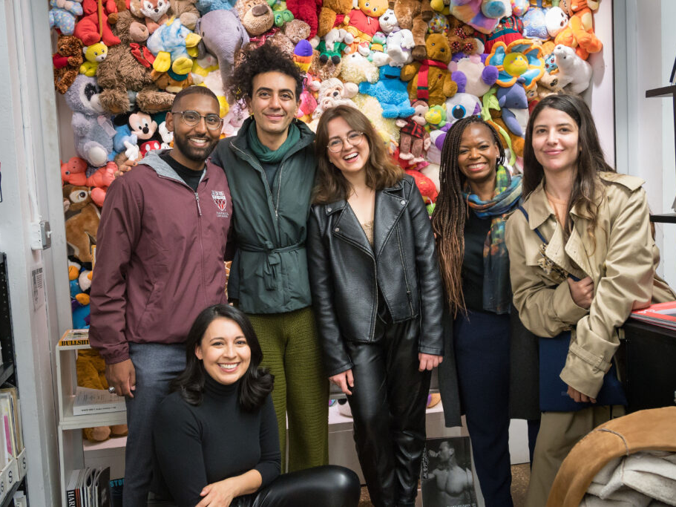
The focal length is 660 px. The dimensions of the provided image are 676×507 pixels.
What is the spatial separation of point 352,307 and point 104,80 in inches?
62.8

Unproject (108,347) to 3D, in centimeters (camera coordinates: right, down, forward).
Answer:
(-70, 29, 201)

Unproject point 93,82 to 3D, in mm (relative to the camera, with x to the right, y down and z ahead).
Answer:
(-1087, -761, 2916)

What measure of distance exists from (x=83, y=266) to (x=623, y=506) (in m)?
2.45

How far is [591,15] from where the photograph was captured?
11.3 feet

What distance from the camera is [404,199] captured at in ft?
7.37

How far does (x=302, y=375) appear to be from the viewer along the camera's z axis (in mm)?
2253

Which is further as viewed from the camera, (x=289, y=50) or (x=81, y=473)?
(x=289, y=50)

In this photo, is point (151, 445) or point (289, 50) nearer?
point (151, 445)

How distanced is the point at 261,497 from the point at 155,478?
325mm

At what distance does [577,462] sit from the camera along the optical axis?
1.38m

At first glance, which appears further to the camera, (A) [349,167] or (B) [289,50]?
(B) [289,50]

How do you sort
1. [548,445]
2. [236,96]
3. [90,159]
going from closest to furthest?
[548,445], [236,96], [90,159]

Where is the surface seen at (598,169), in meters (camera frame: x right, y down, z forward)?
(0.80, -0.26, 2.01)

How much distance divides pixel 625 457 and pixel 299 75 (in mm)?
1627

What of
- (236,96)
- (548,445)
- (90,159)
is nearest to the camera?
(548,445)

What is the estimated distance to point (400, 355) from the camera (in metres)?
2.23

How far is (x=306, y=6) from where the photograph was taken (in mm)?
3107

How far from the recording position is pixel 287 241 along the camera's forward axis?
221 cm

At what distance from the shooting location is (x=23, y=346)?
2.13 m

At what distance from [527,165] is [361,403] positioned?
37.4 inches

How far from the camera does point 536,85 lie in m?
3.42

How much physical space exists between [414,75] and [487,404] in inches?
67.9
